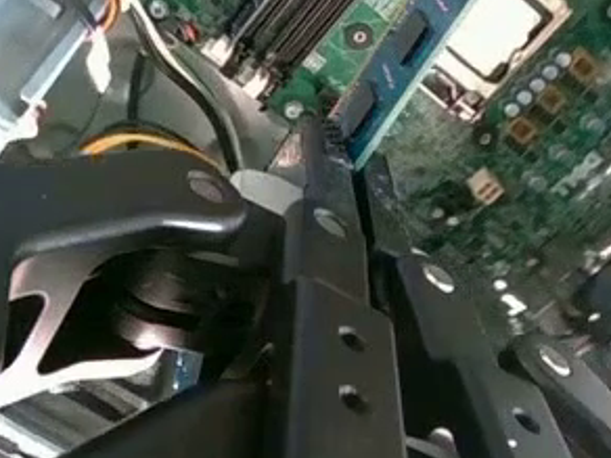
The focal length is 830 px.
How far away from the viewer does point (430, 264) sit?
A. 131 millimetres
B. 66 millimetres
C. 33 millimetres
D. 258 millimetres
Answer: A
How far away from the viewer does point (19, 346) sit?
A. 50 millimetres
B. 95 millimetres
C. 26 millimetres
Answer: B
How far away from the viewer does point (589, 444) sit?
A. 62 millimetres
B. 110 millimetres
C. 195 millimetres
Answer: B
